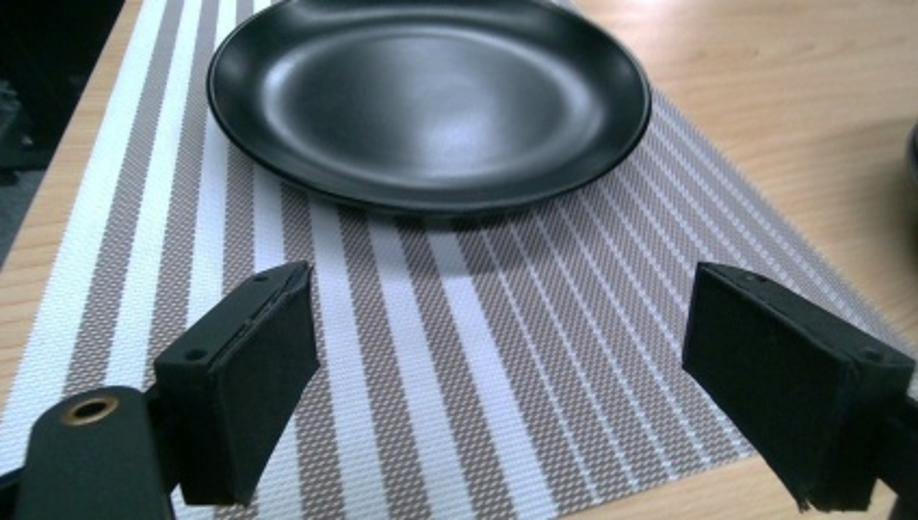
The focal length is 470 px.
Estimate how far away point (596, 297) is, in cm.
17.9
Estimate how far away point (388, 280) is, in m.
0.18
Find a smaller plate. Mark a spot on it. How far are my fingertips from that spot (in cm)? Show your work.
Where the fingertips would meet: pixel (499, 291), depth ≈ 11.4 cm
Smaller plate: pixel (429, 96), depth ≈ 25.8 cm
Forward = object depth − fingertip depth = 25.8 − 11.4 = 14.4 cm
Right of the fingertips ≈ -2.6 cm
Down from the fingertips ≈ -9.7 cm
Total distance = √(forward² + right² + down²) = √(14.4² + (-2.6)² + (-9.7)²) = 17.6 cm
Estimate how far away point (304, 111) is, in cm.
23.3
